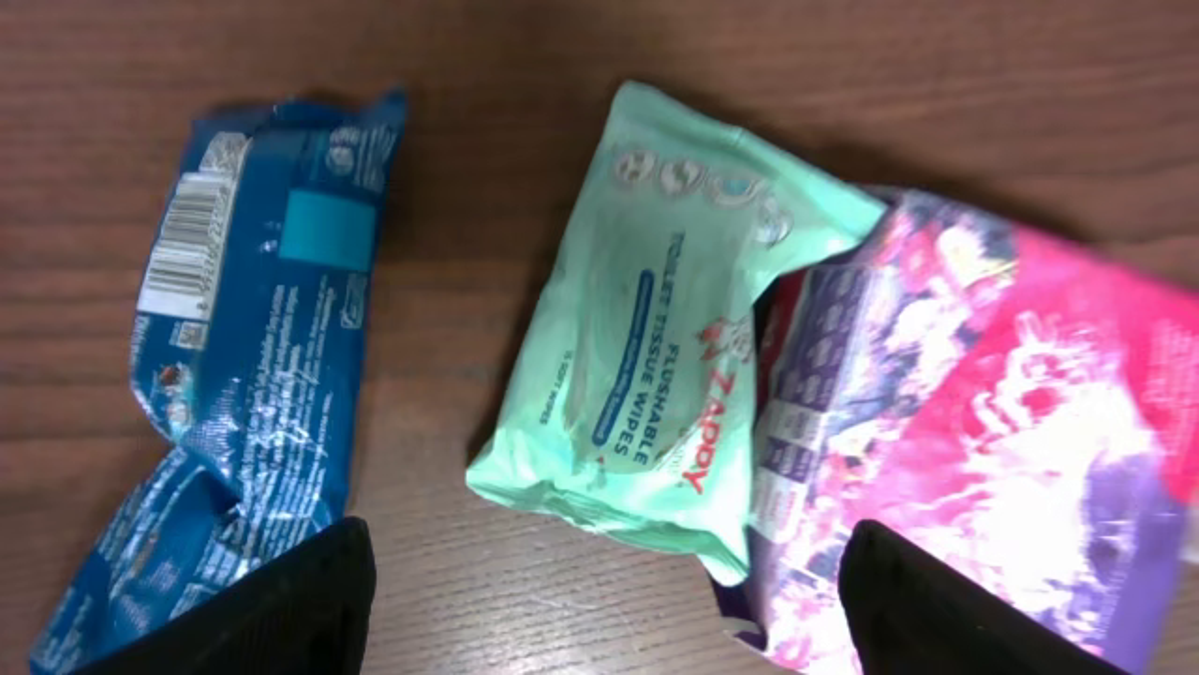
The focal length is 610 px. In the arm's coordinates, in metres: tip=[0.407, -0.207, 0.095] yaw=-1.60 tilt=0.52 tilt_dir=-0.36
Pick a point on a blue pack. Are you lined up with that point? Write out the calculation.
Blue pack: at (255, 284)
Going straight down, the gripper lands at: (550, 469)
Offset right in the image ≈ -0.071 m
Offset up in the image ≈ 0.047 m
Image right, in the arm's axes = (cos(yaw), sin(yaw)) = (cos(-1.60), sin(-1.60)) = (-0.029, -1.000)
Image up, in the arm's axes = (-sin(yaw), cos(yaw)) = (1.000, -0.029)
Move = offset right × image right + offset up × image up = -0.071 × (-0.029, -1.000) + 0.047 × (1.000, -0.029) = (0.049, 0.070) m
Goal = tip + move = (0.407, -0.207) + (0.049, 0.070) = (0.456, -0.137) m
Distance to move = √(0.049² + 0.070²) = 0.085 m
Lined up (within 0.02 m)? 0.085 ≥ 0.02, so no
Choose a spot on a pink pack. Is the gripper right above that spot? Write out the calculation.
Pink pack: at (980, 359)
Going straight down, the gripper lands at: (550, 469)
Offset right in the image ≈ 0.104 m
Offset up in the image ≈ 0.031 m
Image right, in the arm's axes = (cos(yaw), sin(yaw)) = (cos(-1.60), sin(-1.60)) = (-0.029, -1.000)
Image up, in the arm's axes = (-sin(yaw), cos(yaw)) = (1.000, -0.029)
Move = offset right × image right + offset up × image up = 0.104 × (-0.029, -1.000) + 0.031 × (1.000, -0.029) = (0.028, -0.105) m
Goal = tip + move = (0.407, -0.207) + (0.028, -0.105) = (0.435, -0.312) m
Distance to move = √(0.028² + (-0.105)²) = 0.109 m
Lined up (within 0.02 m)? 0.109 ≥ 0.02, so no
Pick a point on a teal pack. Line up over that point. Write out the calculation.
Teal pack: at (619, 452)
Going straight down, the gripper lands at: (550, 469)
Offset right in the image ≈ 0.017 m
Offset up in the image ≈ 0.005 m
Image right, in the arm's axes = (cos(yaw), sin(yaw)) = (cos(-1.60), sin(-1.60)) = (-0.029, -1.000)
Image up, in the arm's axes = (-sin(yaw), cos(yaw)) = (1.000, -0.029)
Move = offset right × image right + offset up × image up = 0.017 × (-0.029, -1.000) + 0.005 × (1.000, -0.029) = (0.005, -0.017) m
Goal = tip + move = (0.407, -0.207) + (0.005, -0.017) = (0.412, -0.224) m
Distance to move = √(0.005² + (-0.017)²) = 0.018 m
Lined up before the move (within 0.02 m)? 0.018 < 0.02, so yes
